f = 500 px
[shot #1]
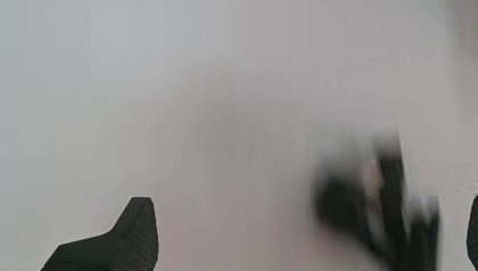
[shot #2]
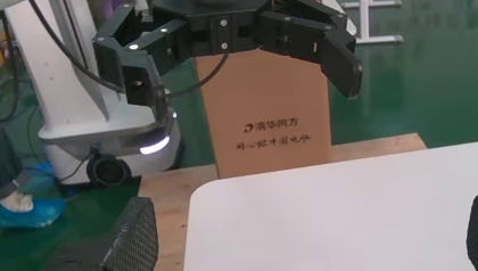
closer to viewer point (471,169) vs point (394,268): Point (394,268)
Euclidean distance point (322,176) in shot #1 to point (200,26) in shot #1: 118 mm
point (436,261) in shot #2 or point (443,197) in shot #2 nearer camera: Point (436,261) in shot #2
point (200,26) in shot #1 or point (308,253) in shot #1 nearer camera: Point (308,253) in shot #1
